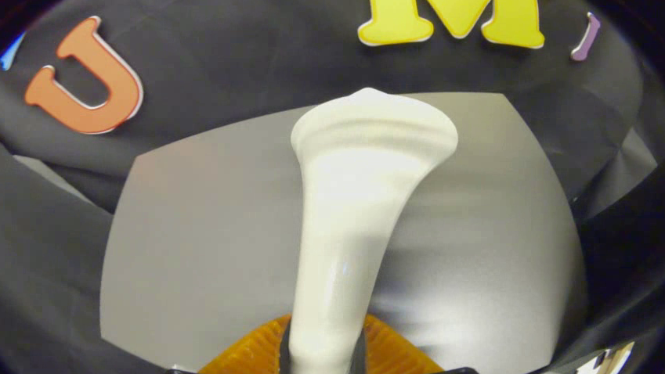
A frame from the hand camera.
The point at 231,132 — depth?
22.5 cm.
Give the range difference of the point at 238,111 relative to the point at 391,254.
26.0 cm.
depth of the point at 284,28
27.9 cm.
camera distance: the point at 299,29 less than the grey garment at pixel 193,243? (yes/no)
No.
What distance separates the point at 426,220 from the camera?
14.9 cm.
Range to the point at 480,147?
17.3 cm.
